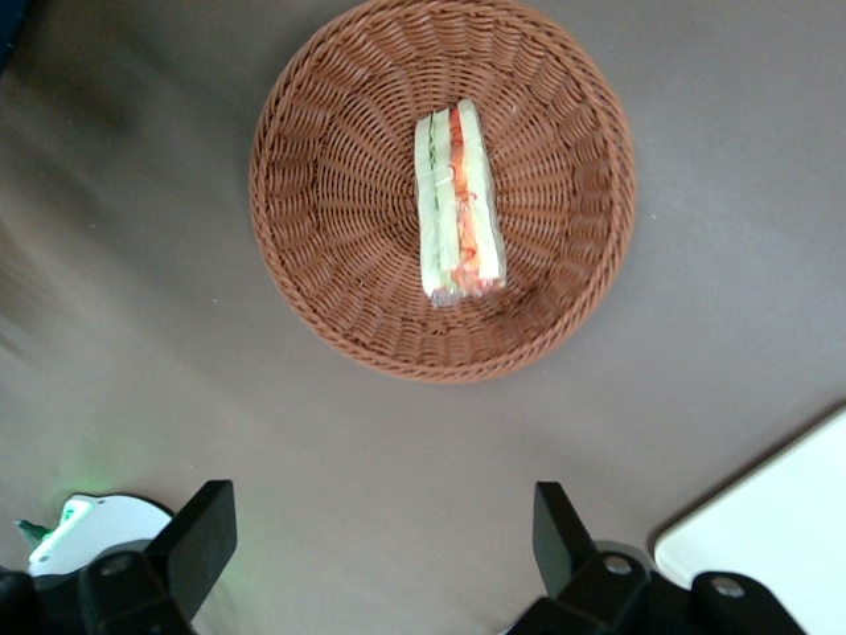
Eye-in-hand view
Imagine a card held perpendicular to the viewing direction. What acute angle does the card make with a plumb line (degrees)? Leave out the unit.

68

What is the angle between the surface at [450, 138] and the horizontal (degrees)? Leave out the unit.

51

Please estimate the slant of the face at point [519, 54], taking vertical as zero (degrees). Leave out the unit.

31

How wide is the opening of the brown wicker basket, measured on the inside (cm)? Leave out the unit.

27.2

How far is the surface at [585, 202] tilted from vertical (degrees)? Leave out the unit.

26

